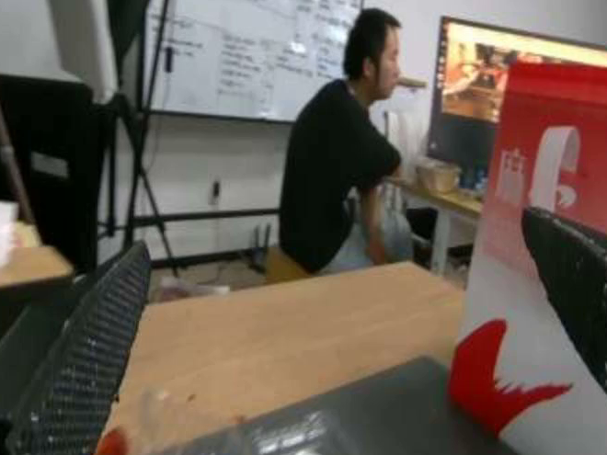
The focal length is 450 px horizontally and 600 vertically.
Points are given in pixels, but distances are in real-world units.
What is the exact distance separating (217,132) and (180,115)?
35.0 cm

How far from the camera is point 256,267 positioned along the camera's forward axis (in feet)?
10.053

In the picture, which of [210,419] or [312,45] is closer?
[210,419]

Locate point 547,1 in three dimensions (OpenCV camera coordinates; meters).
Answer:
(2.384, -1.659, 4.325)

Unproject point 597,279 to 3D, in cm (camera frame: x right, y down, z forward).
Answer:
(5.9, 0.8, 9.1)

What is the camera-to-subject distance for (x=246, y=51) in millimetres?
2542

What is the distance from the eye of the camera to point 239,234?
10.007ft

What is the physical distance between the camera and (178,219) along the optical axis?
2723 millimetres

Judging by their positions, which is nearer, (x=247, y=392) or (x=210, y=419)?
(x=210, y=419)

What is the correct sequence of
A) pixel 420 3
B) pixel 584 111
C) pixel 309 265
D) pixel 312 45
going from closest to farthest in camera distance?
pixel 584 111, pixel 309 265, pixel 312 45, pixel 420 3

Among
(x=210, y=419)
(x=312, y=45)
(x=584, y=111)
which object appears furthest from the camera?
(x=312, y=45)

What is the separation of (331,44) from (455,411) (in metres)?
2.581

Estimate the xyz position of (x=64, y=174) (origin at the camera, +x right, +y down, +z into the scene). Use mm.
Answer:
(-1173, -196, 2164)

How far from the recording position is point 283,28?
2.650 metres

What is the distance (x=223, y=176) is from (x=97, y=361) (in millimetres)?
2828

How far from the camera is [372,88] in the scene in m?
1.808

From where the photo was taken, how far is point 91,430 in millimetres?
90

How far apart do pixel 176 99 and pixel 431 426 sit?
7.071 feet

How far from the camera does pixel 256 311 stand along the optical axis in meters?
0.665

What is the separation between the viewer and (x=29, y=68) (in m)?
2.128

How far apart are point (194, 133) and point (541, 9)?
3.564 metres

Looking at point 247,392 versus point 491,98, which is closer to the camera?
point 247,392

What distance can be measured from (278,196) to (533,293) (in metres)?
2.761
